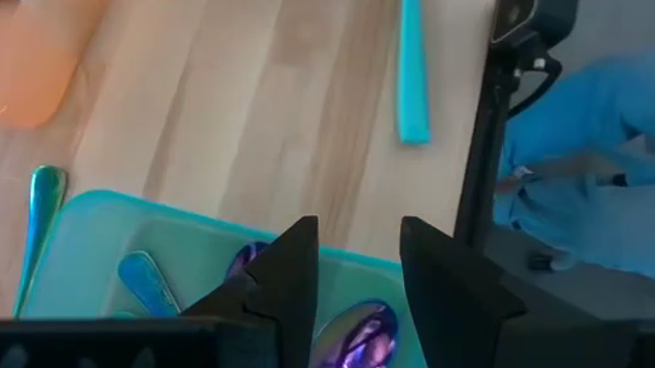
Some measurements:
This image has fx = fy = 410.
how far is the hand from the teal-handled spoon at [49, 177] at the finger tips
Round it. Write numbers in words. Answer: Eight inches
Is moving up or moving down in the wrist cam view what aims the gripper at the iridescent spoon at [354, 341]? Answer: Down
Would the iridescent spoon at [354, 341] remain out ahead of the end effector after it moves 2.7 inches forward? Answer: Yes
